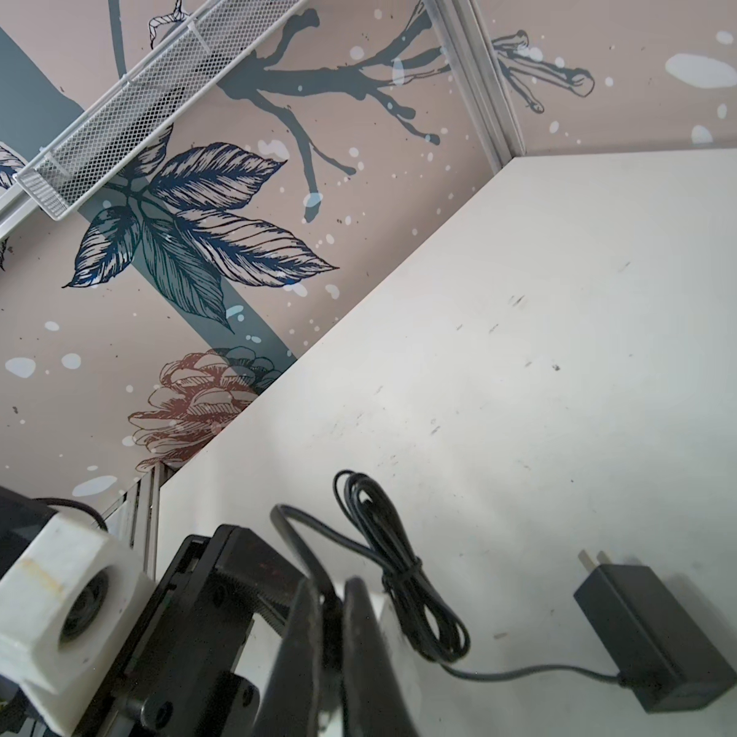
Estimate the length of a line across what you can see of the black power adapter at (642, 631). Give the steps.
Physical span: about 4.0 cm
Endpoints: (611, 657), (678, 603)
Span in pixels = sqrt((678 - 611)^2 + (657 - 603)^2) = 86 px
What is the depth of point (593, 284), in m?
0.37
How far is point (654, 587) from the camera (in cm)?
20.2
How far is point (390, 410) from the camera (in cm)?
42.4
